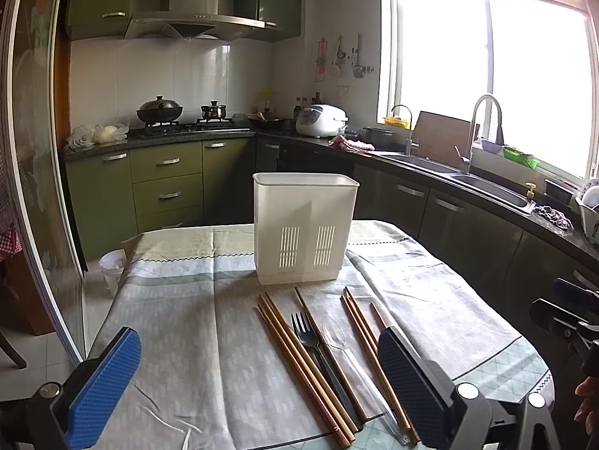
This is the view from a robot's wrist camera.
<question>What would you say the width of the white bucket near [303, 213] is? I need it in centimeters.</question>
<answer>14.0 centimeters</answer>
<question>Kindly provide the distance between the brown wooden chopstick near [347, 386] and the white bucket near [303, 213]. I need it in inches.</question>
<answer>8.9 inches</answer>
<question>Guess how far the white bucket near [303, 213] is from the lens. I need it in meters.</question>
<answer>0.381 meters</answer>
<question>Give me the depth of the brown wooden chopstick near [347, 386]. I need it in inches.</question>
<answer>10.5 inches</answer>
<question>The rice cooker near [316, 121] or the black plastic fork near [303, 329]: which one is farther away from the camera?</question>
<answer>the rice cooker</answer>
